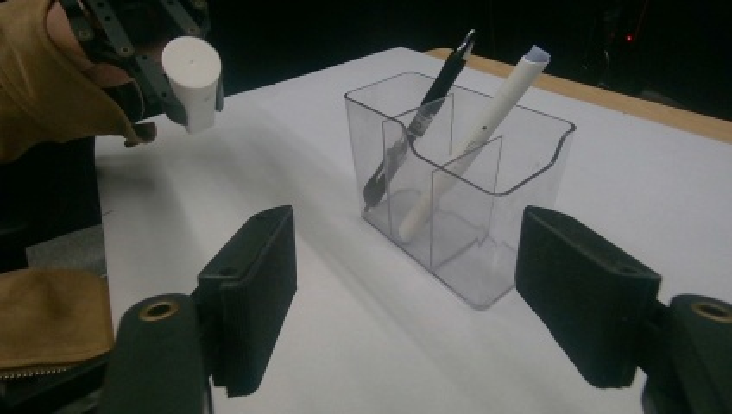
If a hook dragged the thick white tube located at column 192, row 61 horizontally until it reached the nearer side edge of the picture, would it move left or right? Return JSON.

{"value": "left"}

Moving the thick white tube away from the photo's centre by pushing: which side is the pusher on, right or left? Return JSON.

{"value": "right"}

